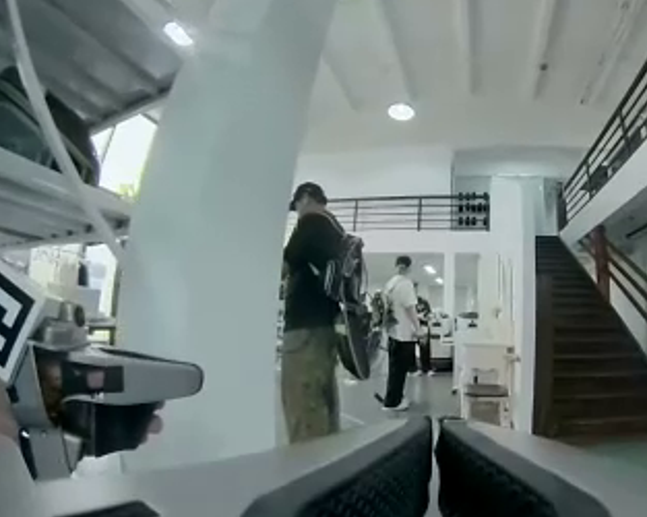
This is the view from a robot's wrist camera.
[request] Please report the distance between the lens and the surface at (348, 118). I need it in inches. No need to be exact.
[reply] The camera is 263 in from the surface at (348, 118).
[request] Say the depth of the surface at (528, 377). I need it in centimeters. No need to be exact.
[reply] The surface at (528, 377) sits about 175 cm away.
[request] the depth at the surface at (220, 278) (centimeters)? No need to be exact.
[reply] The camera is 58 cm from the surface at (220, 278).
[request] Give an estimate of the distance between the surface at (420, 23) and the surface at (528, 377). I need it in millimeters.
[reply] About 5383 mm apart.
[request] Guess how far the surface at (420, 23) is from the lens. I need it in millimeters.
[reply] About 4235 mm.
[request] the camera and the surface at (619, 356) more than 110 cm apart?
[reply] yes
